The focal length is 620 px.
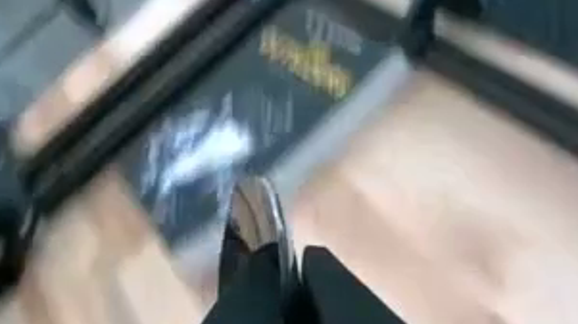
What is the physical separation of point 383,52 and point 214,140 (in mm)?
139

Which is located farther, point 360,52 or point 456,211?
point 360,52

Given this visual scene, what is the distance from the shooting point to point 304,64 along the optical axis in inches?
19.06

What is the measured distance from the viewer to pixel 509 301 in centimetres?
33.7

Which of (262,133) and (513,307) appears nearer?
(513,307)

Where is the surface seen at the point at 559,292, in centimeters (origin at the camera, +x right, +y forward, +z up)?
(13.5, 33.0, -6.6)

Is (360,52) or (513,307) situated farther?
(360,52)

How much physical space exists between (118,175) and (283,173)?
17.2 cm

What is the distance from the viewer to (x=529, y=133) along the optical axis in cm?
38.9

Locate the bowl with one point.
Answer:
(256,215)

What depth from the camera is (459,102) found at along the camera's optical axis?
0.424 metres

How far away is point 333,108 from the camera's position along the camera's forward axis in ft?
1.455

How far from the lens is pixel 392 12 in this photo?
18.62 inches

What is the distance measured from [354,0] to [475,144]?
0.167 m

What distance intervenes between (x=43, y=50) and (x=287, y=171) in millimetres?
2333

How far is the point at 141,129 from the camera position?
528 mm

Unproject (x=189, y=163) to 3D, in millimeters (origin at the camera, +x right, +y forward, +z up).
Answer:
(-77, 473, -2)

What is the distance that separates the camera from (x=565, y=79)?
0.389m
